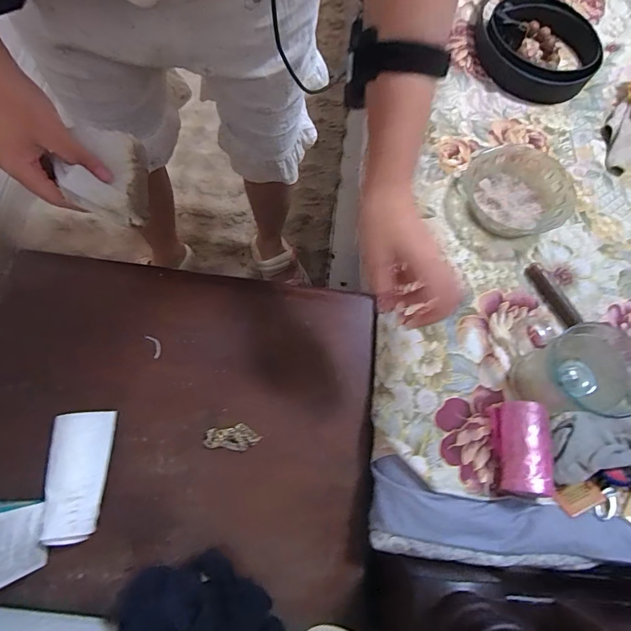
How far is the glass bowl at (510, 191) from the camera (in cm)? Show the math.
Edges: (460, 191), (575, 191)
True span ~ 14.7 cm
Span in pixels = 575 - 460 = 115 px
Focal length ~ 410 px
Depth = focal length * true span / span in pixels = 410 * 14.7 / 115 = 52.4 cm
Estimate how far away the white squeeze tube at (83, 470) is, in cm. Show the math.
Edges: (86, 412), (64, 546)
True span ~ 14.5 cm
Span in pixels = sqrt((86 - 64)**2 + (546 - 412)**2) = 136 px
Depth = focal length * true span / span in pixels = 410 * 14.5 / 136 = 43.7 cm
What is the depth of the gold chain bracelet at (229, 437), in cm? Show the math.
Edges: (204, 434), (260, 440)
True span ~ 6.6 cm
Span in pixels = sqrt((260 - 204)**2 + (440 - 434)**2) = 56 px
Depth = focal length * true span / span in pixels = 410 * 6.6 / 56 = 48.3 cm
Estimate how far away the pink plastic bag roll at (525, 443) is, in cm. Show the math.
Edges: (516, 400), (528, 498)
True span ~ 10.2 cm
Span in pixels = sqrt((528 - 516)**2 + (498 - 400)**2) = 99 px
Depth = focal length * true span / span in pixels = 410 * 10.2 / 99 = 42.2 cm
